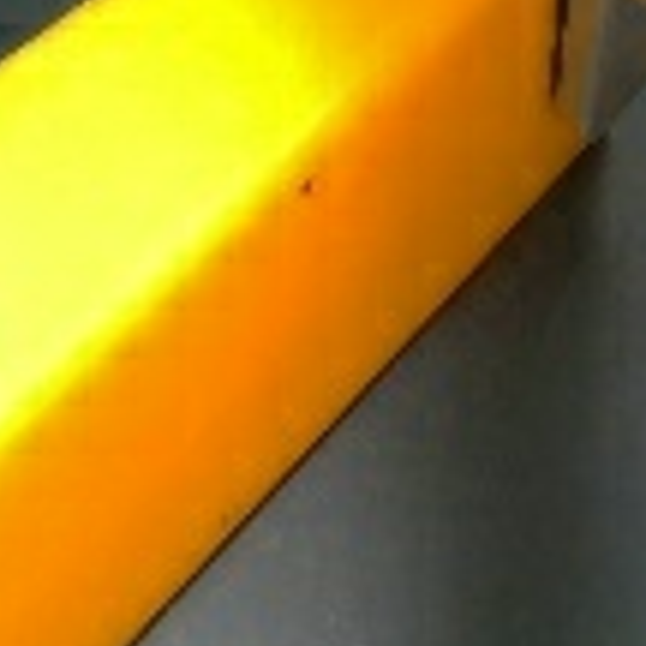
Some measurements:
What's the depth of pixel x=14, y=511 in this frame? Report lengths in centimetres. Just the number.
10.1
Would you say pixel x=314, y=577 lies more than 5.5 cm from where the camera is? Return a boolean.
true
distance from camera to pixel x=631, y=44? Report lengths in centimetres. Just the number.
12.2
Pixel x=601, y=337 is further than pixel x=302, y=164 by how much? Report lengths in centimetres. Just the number.
3.9
I want to know how far pixel x=302, y=164 is from pixel x=86, y=266. Report lengths in centimetres. Just the number.
2.4
At what distance from the camera does pixel x=86, y=266 appear? Report lengths in centimetres. Just the number.
10.0
Looking at this photo, what's the depth of pixel x=86, y=379? Report lengths in centimetres. Just the number.
9.8
How much is the distance from pixel x=86, y=379 to pixel x=631, y=44? Report lengths in centimetres. Just the number.
7.6
